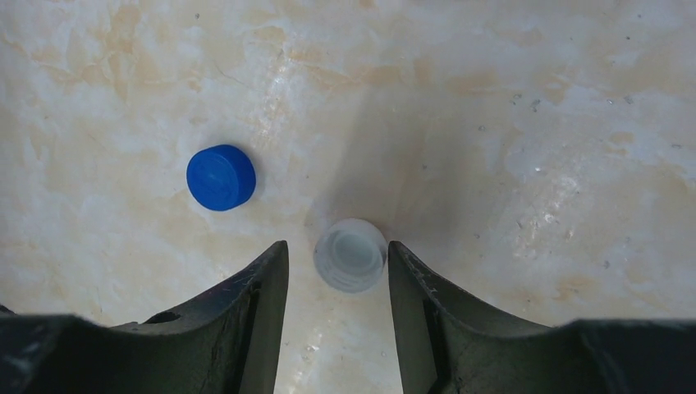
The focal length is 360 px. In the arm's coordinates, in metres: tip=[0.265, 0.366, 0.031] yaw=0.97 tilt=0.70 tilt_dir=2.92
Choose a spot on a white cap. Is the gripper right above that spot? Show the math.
White cap: at (351, 254)
Where the gripper would land: (339, 247)
Offset right in the picture: about 0.004 m
Offset up in the picture: about -0.003 m
Picture right, in the arm's axes = (cos(yaw), sin(yaw)) = (cos(0.97), sin(0.97)) = (0.565, 0.825)
Picture up, in the arm's axes = (-sin(yaw), cos(yaw)) = (-0.825, 0.565)
Move = offset right * picture right + offset up * picture up = 0.004 * (0.565, 0.825) + (-0.003) * (-0.825, 0.565) = (0.005, 0.002) m
Goal = tip + move = (0.265, 0.366) + (0.005, 0.002) = (0.270, 0.368) m
Distance to move = sqrt(0.005^2 + 0.002^2) = 0.005 m
Lined up (within 0.02 m)? 0.005 < 0.02, so yes
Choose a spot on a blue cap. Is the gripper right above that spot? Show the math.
Blue cap: at (220, 176)
Where the gripper would land: (339, 247)
Offset right in the picture: about -0.056 m
Offset up in the picture: about 0.028 m
Picture right, in the arm's axes = (cos(yaw), sin(yaw)) = (cos(0.97), sin(0.97)) = (0.565, 0.825)
Picture up, in the arm's axes = (-sin(yaw), cos(yaw)) = (-0.825, 0.565)
Move = offset right * picture right + offset up * picture up = -0.056 * (0.565, 0.825) + 0.028 * (-0.825, 0.565) = (-0.055, -0.030) m
Goal = tip + move = (0.265, 0.366) + (-0.055, -0.030) = (0.210, 0.336) m
Distance to move = sqrt((-0.055)^2 + (-0.030)^2) = 0.063 m
Lined up (within 0.02 m)? 0.063 >= 0.02, so no
